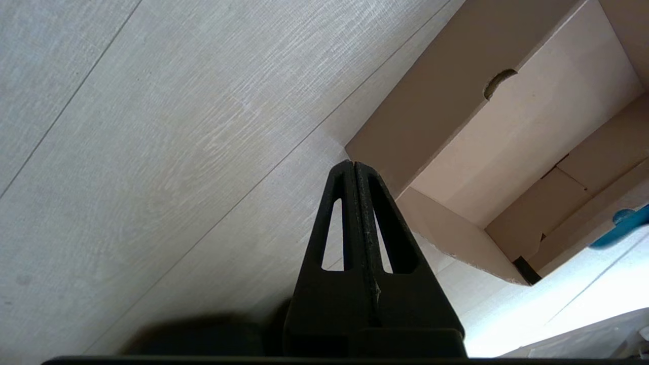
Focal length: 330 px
| farther item, the surface at (166, 245) vs the surface at (398, 99) | The surface at (166, 245) |
| the surface at (546, 218) depth from viewpoint | 0.443 meters |
| deeper object, the surface at (120, 93) vs the surface at (573, 67) | The surface at (573, 67) |
| distance from camera to the surface at (258, 81) | 0.323 meters |
| camera-to-surface at (80, 282) distance | 0.424 meters |
| dist the surface at (80, 282) to the surface at (398, 99) | 0.458 meters |
| direct distance the surface at (258, 81)–the surface at (166, 245) | 0.245 meters |
